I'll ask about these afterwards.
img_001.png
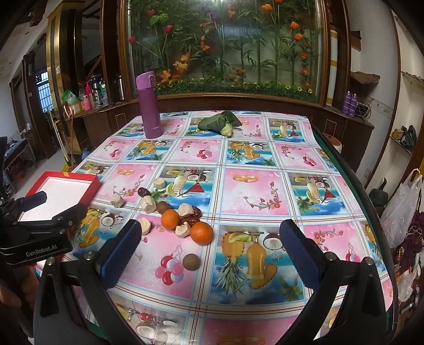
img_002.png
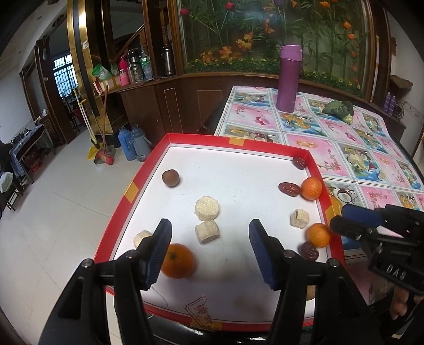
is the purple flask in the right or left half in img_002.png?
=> right
